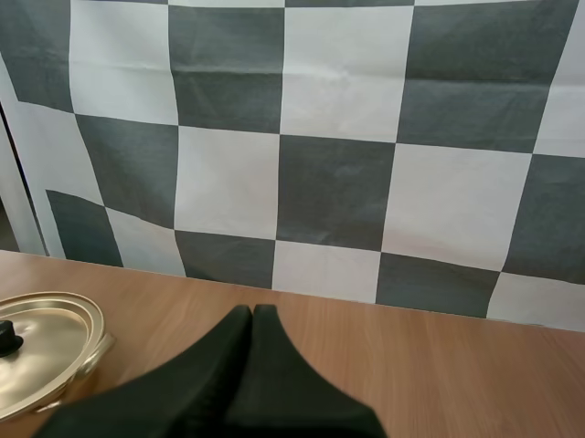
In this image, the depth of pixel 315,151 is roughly four hundred eighty-seven millimetres.
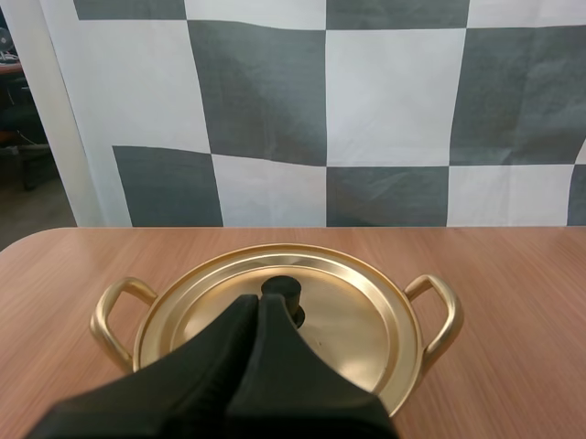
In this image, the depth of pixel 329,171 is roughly four hundred forty-eight millimetres.
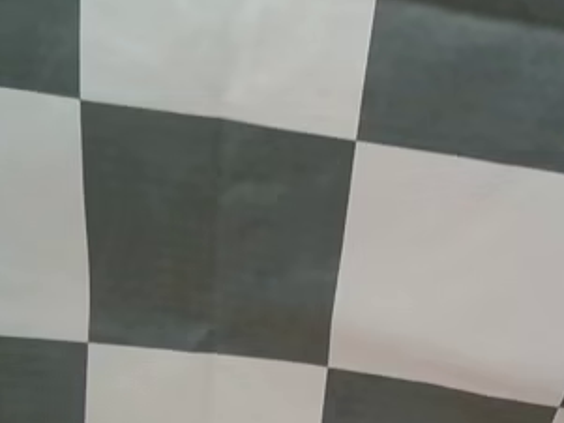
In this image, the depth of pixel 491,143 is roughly four hundred four millimetres.
